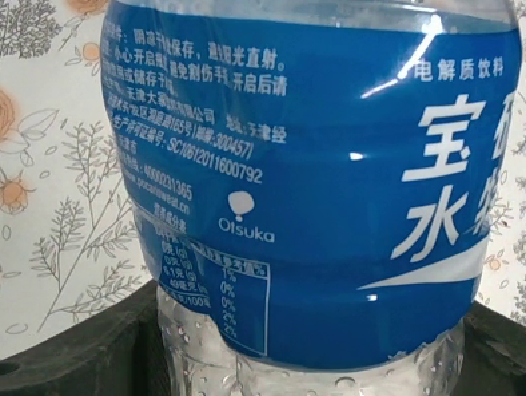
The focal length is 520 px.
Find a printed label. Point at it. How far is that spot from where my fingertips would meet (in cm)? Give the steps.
Where the fingertips would meet: pixel (305, 273), depth ≈ 14.9 cm
Printed label: pixel (310, 166), depth ≈ 6.1 cm
Forward = object depth − fingertip depth = 6.1 − 14.9 = -8.8 cm
Right of the fingertips ≈ 0.0 cm
Down from the fingertips ≈ -2.3 cm
Distance = √(forward² + right² + down²) = √((-8.8)² + 0.0² + (-2.3)²) = 9.1 cm
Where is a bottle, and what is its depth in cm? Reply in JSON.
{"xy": [313, 48], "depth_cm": 5.8}
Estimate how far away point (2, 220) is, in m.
0.30
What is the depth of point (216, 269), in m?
0.07
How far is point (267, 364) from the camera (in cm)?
7.6
